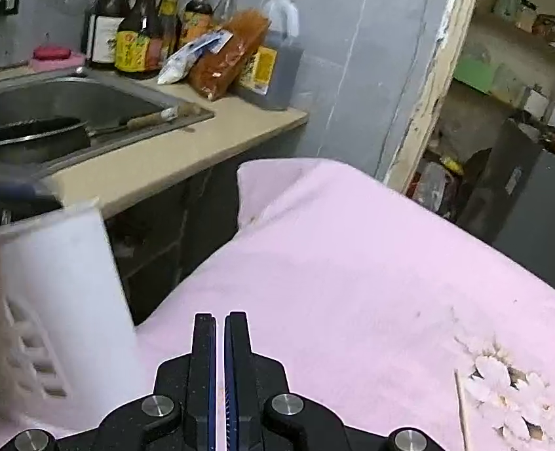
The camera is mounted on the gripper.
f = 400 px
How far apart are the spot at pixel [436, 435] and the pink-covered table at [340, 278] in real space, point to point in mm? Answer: 180 mm.
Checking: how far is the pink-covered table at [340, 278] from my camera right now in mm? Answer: 393 mm.
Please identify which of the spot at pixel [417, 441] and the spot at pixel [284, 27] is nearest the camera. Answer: The spot at pixel [417, 441].
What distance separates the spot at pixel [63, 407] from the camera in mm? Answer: 157 mm.
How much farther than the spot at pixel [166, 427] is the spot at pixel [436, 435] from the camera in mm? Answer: 192 mm.
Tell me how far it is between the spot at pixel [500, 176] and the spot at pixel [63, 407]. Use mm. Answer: 1435 mm.
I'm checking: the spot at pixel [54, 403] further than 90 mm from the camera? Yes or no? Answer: Yes.
